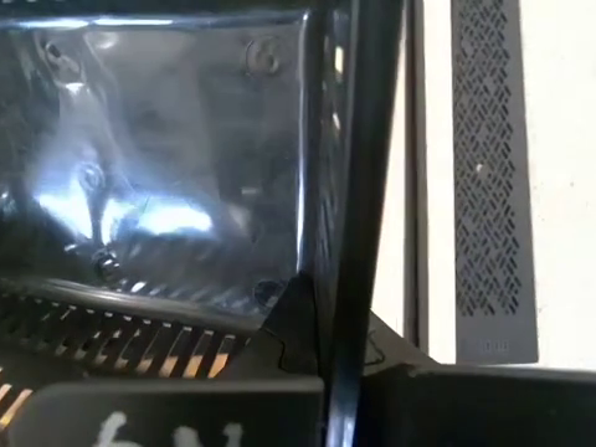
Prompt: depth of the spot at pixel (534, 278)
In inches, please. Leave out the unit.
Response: 22.2

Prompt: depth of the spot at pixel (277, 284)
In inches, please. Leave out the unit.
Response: 5.9

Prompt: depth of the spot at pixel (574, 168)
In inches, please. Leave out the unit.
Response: 51.0

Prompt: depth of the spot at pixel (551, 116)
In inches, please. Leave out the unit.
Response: 51.0

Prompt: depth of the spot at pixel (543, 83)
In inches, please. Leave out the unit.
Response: 51.1

